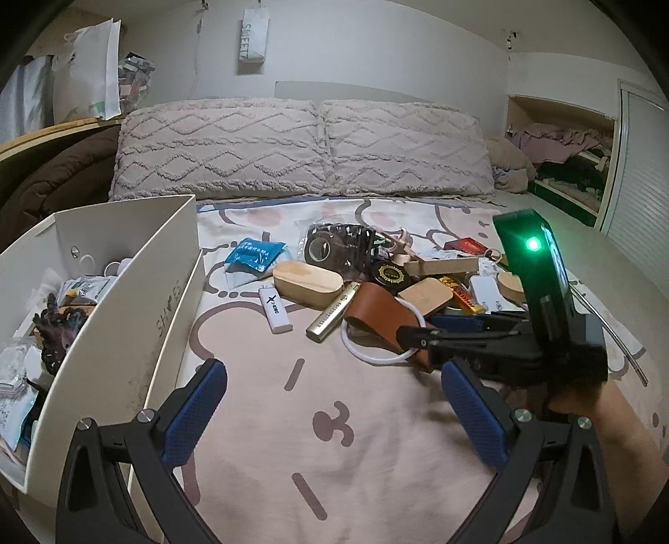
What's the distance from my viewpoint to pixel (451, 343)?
about 0.156 meters
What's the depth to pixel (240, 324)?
about 0.250 meters
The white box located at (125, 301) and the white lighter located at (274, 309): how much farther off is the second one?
about 0.146 meters
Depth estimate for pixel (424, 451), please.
about 0.148 meters
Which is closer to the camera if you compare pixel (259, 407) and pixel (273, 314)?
pixel (259, 407)
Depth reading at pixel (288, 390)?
about 0.191 meters
